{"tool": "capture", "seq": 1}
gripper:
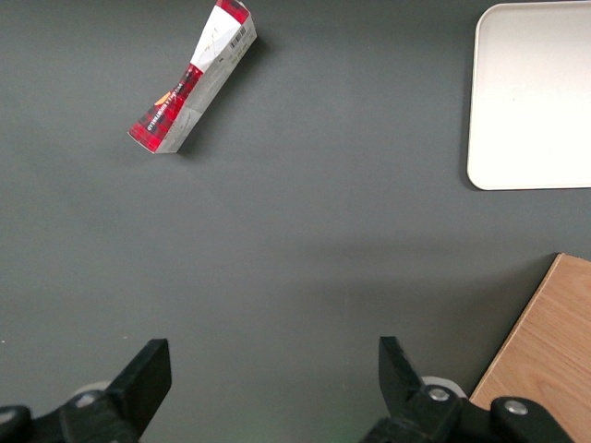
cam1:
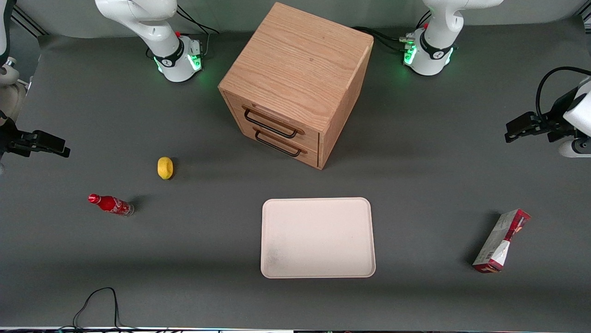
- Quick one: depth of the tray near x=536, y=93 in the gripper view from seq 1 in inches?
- Depth: 21.1 inches.
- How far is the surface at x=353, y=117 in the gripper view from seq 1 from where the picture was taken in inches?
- Depth: 21.4 inches.
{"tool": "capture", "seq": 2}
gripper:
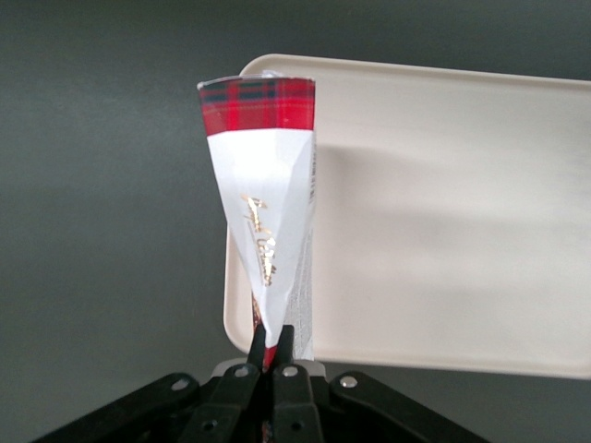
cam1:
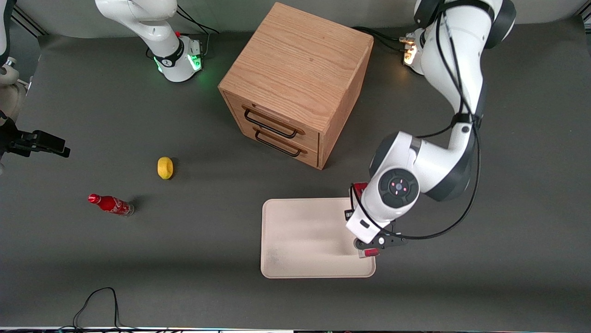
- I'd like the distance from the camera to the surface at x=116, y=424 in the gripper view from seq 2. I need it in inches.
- It's 3.6 inches away.
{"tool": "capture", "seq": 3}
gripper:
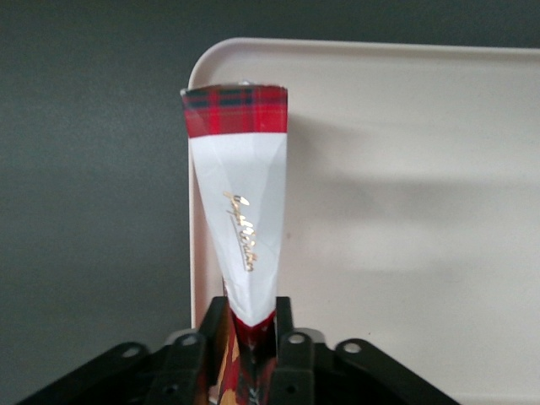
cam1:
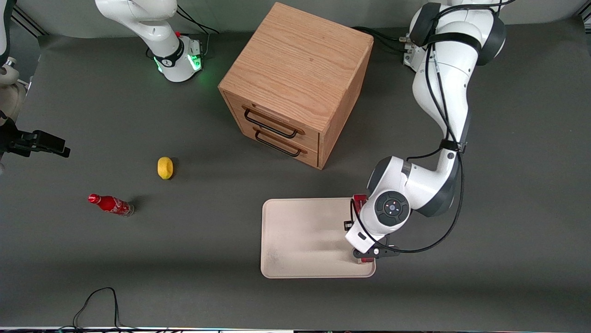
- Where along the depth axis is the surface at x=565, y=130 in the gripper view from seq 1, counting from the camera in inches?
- Roughly 21.5 inches from the viewpoint.
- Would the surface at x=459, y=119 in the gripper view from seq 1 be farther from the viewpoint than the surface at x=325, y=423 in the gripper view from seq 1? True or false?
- False.
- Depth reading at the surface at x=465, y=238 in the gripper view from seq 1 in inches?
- Roughly 22.8 inches.
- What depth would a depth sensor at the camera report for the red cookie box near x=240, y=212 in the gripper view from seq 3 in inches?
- 4.9 inches, roughly.
